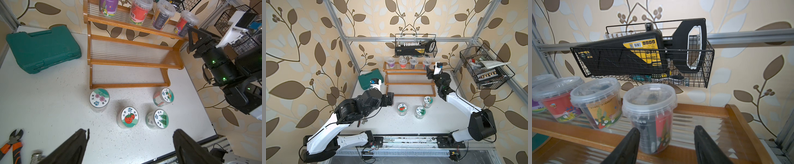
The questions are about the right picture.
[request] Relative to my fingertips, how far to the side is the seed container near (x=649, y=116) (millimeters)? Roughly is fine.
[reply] 17 mm to the left
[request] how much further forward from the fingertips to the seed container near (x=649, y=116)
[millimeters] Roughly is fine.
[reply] 8 mm
